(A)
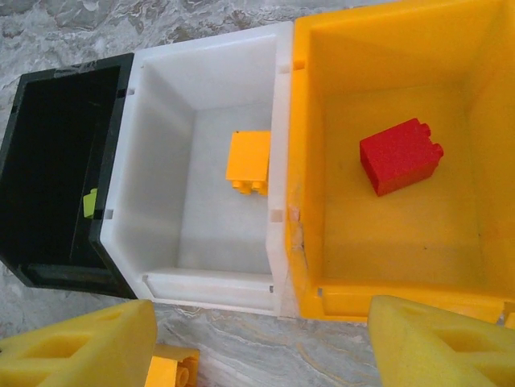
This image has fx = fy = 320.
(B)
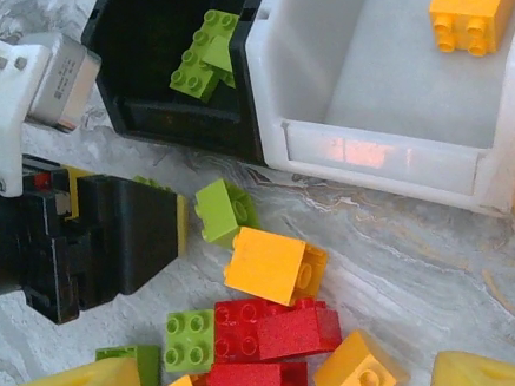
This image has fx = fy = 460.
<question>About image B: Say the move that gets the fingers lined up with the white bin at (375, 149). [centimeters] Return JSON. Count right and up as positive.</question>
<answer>{"right_cm": 4.2, "up_cm": 0.5}</answer>
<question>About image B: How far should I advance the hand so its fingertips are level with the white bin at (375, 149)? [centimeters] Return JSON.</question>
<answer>{"value_cm": 12.8}</answer>
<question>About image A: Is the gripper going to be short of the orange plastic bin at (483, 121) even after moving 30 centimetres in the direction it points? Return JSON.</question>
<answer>{"value": false}</answer>
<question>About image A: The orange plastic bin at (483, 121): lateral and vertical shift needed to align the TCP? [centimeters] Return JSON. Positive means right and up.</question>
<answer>{"right_cm": 13.6, "up_cm": 3.1}</answer>
